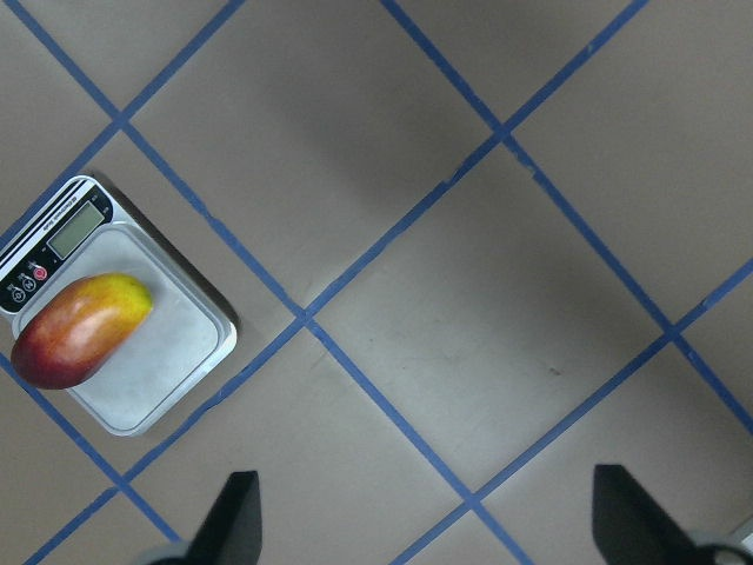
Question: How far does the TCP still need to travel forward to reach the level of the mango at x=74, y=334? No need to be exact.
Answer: about 26 cm

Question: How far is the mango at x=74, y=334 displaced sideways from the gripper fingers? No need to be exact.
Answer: 25 cm left

